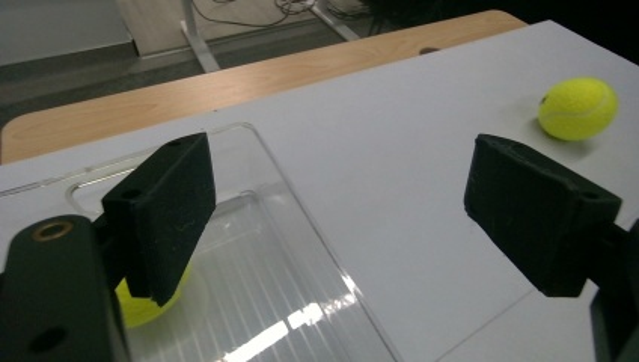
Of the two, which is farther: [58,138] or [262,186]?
[58,138]

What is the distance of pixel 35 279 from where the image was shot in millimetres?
54

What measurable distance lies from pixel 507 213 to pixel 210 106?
1.192 feet

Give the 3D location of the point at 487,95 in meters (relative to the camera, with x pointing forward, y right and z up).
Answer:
(0.409, 0.211, 0.107)

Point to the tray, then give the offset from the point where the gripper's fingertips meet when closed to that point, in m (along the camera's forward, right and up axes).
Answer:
(302, 300), offset (0.120, -0.017, -0.088)

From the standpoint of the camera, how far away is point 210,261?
0.240 m

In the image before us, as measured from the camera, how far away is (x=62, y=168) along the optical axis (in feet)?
0.943

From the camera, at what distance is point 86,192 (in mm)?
206

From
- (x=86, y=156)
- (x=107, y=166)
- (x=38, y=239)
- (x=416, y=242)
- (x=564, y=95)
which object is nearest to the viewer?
(x=38, y=239)

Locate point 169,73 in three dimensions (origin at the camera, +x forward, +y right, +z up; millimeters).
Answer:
(1534, -707, 509)

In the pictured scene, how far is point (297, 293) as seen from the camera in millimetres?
231

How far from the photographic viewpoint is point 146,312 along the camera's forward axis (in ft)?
0.605

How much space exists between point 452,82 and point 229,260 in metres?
0.352

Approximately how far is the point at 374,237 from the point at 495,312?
0.331 ft

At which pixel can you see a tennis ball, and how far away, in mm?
[139, 306], 179 mm

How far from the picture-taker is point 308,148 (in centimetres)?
32.4

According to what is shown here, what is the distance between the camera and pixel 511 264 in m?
0.261

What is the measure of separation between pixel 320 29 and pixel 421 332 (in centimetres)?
198.0

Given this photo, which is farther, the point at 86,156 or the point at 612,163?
the point at 612,163
